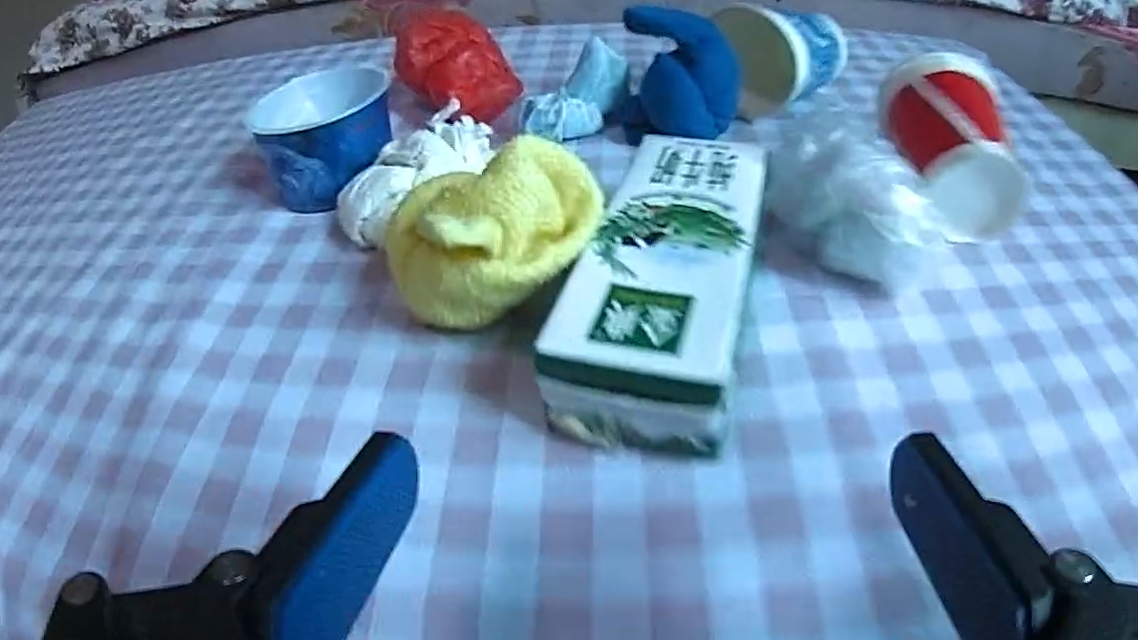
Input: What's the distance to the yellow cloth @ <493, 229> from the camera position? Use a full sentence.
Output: From the look of it, the yellow cloth @ <493, 229> is 17.7 centimetres from the camera.
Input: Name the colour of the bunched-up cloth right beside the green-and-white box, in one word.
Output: Yellow
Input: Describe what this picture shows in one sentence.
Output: Various cups, crumpled cloths and plastic, and a box lie on a checkered tablecloth in front of a gripper's two open jaws.
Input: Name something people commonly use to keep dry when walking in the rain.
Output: An umbrella or raincoat
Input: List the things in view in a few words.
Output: Cups, box, crumpled cloths, clear plastic, red bundle, checkered tablecloth, gripper jaws
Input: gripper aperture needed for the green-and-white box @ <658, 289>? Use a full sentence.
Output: A grasp on the green-and-white box @ <658, 289> requires a jaw opening of about 5.3 centimetres.
